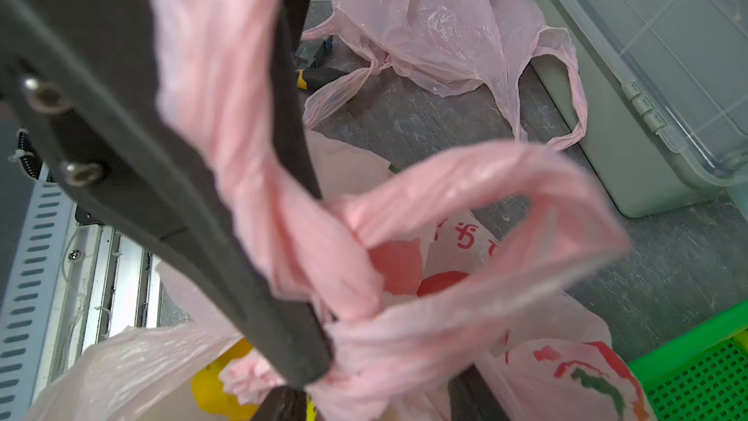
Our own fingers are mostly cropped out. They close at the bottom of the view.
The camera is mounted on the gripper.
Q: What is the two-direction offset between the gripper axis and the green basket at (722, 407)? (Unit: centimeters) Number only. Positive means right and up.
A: 34, -22
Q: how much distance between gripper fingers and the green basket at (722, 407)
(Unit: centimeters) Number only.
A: 43
